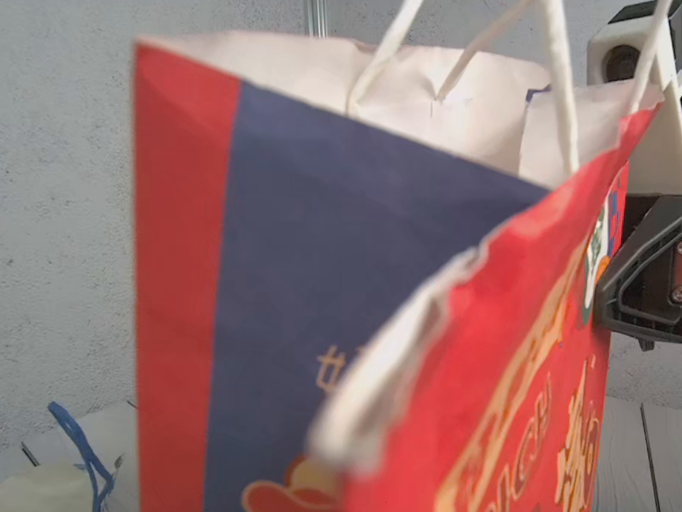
The spot at (105,79) appears at a camera distance of 67.6 centimeters.
The distance from the camera to the spot at (38,114) is 62.5 centimeters.
Looking at the spot at (603,39) and the spot at (82,186), the camera sits closer to the spot at (603,39).
The camera is separated from the spot at (1,35) by 59.7 centimeters.
Looking through the camera, the spot at (67,202) is about 65.3 centimeters away.
Taking depth into account, the spot at (82,186) and the spot at (105,79) are 11.7 centimeters apart.
